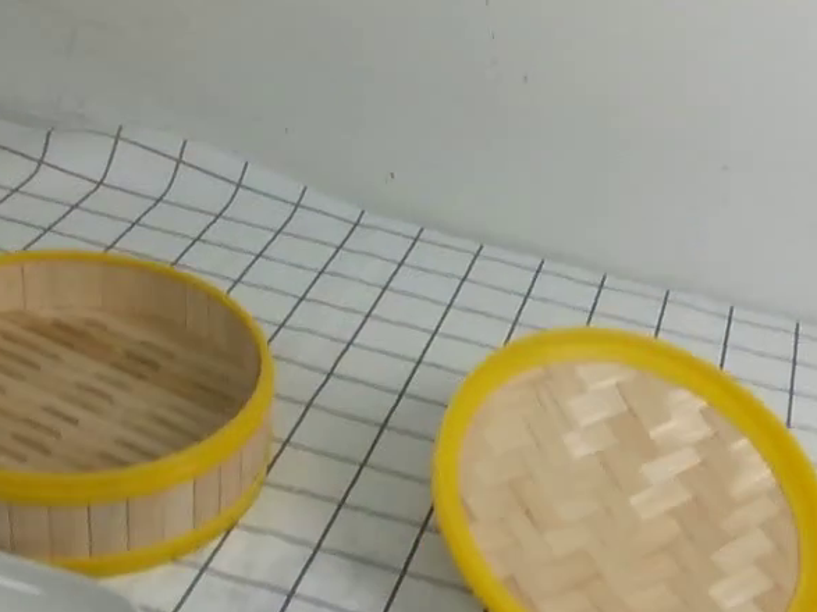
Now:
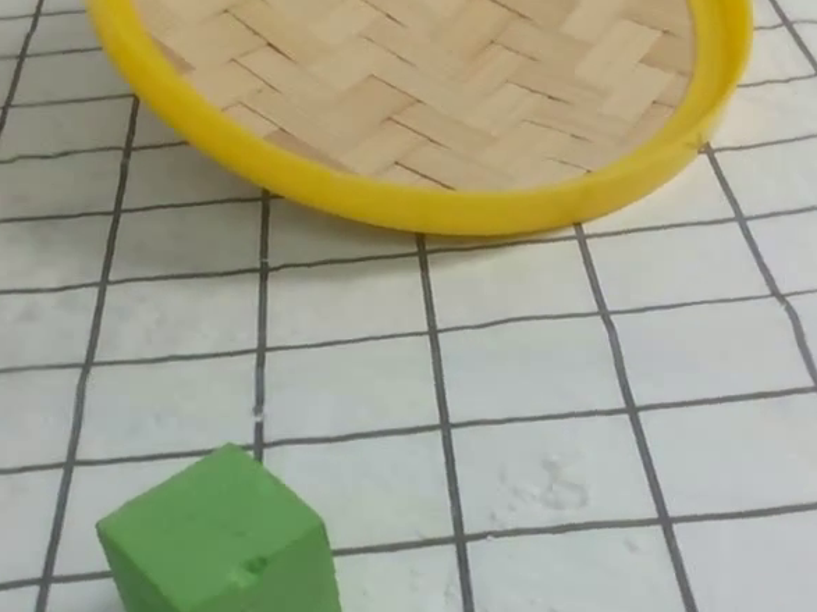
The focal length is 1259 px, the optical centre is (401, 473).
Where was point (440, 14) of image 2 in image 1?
[641, 517]
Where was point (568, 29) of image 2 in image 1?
[715, 558]
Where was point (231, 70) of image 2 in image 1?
[500, 525]
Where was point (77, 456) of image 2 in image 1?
out of view
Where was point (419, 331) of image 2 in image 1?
out of view
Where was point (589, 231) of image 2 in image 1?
out of view
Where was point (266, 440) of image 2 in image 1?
out of view
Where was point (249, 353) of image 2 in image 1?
out of view
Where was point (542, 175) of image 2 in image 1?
out of view
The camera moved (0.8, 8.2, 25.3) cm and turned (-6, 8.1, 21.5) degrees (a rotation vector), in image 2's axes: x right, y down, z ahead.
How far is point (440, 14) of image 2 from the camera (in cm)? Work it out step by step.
Same point in image 1: (641, 517)
Lens distortion: small
Corrected for the turn = (641, 517) rotated by (6, -8.1, -21.5) degrees = (440, 331)
Disparity in y = 331 - 14 = 317 px
Pixels from centre = 331 - 473 = -142 px
Depth = (focal length * move down - pixels from centre * move ahead) / disparity = (1259 * 8.2 - (-142) * 25.3) / 317 = (10323.8 - (-3592.6)) / 317 = 13916.4 / 317 = 43.9 cm
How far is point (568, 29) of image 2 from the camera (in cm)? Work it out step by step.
Same point in image 1: (715, 558)
Lens distortion: small
Corrected for the turn = (715, 558) rotated by (6, -8.1, -21.5) degrees = (520, 343)
Disparity in y = 343 - 29 = 314 px
Pixels from centre = 343 - 473 = -130 px
Depth = (focal length * move down - pixels from centre * move ahead) / disparity = (1259 * 8.2 - (-130) * 25.3) / 314 = (10323.8 - (-3289)) / 314 = 13612.8 / 314 = 43.4 cm
